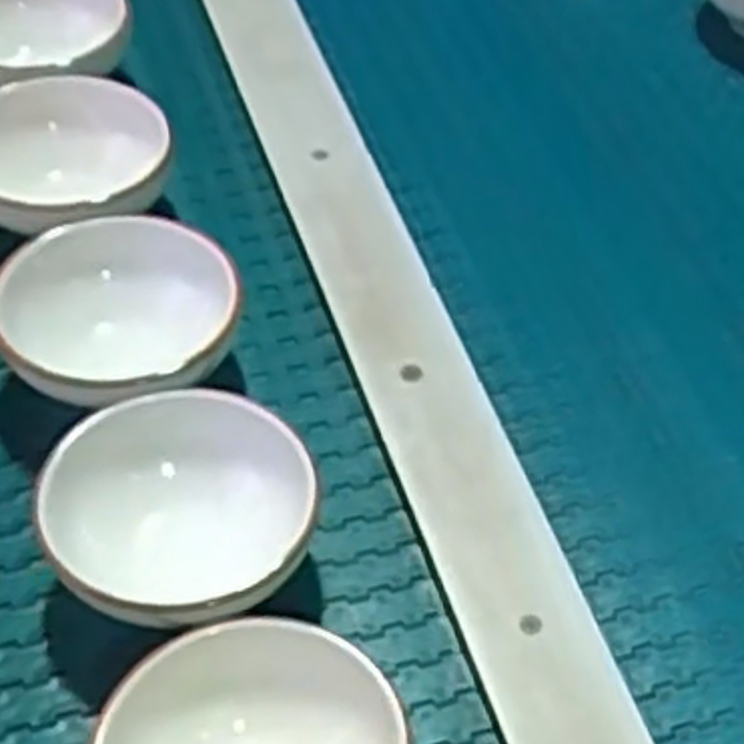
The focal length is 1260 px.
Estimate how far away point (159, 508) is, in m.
0.492
